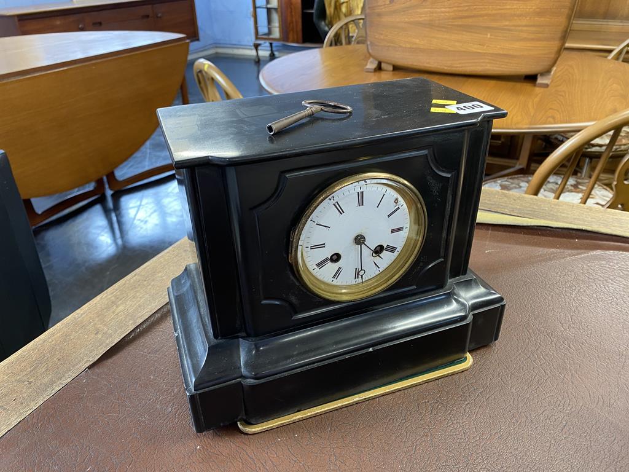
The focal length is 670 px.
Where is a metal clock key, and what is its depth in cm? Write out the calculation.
Location: (308, 112)
Endpoints: (266, 126), (350, 106)
Size in the image = √((350 − 266)² + (126 − 106)²) = 86 px
Actual size ≈ 6.8 cm
Depth = focal length × actual size ÷ size in the image = 670 × 6.8 ÷ 86 = 53.0 cm
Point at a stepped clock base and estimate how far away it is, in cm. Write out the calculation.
Location: (327, 355)
Endpoints: (183, 377), (500, 322)
Size in the image = √((500 − 183)² + (377 − 322)²) = 322 px
Actual size ≈ 27.3 cm
Depth = focal length × actual size ÷ size in the image = 670 × 27.3 ÷ 322 = 56.8 cm
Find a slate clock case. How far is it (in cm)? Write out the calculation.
Location: (256, 227)
Endpoints: (193, 423), (447, 88)
Size in the image = √((447 − 193)² + (423 − 88)²) = 420 px
Actual size ≈ 34.1 cm
Depth = focal length × actual size ÷ size in the image = 670 × 34.1 ÷ 420 = 54.4 cm
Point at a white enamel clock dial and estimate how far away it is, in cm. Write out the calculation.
Location: (359, 236)
Endpoints: (304, 283), (415, 189)
Size in the image = √((415 − 304)² + (283 − 189)²) = 145 px
Actual size ≈ 11.7 cm
Depth = focal length × actual size ÷ size in the image = 670 × 11.7 ÷ 145 = 54.1 cm
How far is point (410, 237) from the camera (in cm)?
56.2
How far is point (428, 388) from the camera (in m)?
0.59
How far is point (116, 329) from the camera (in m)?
0.65
